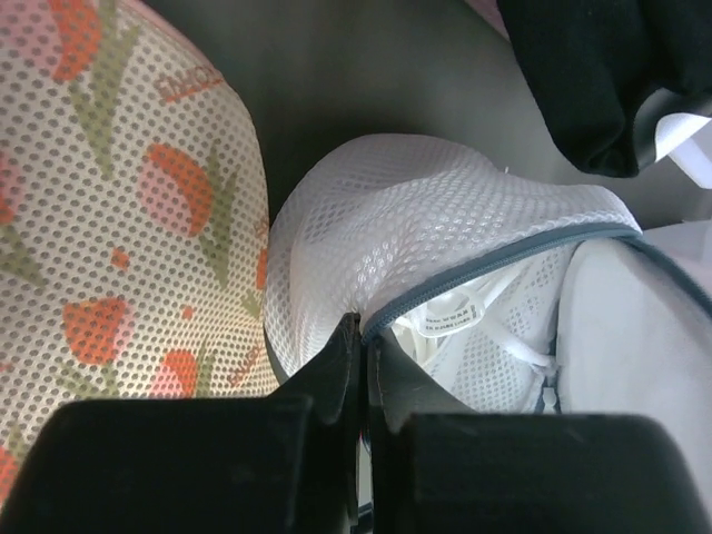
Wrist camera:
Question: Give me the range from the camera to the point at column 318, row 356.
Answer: Maybe 104 mm.

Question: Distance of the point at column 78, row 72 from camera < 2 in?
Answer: no

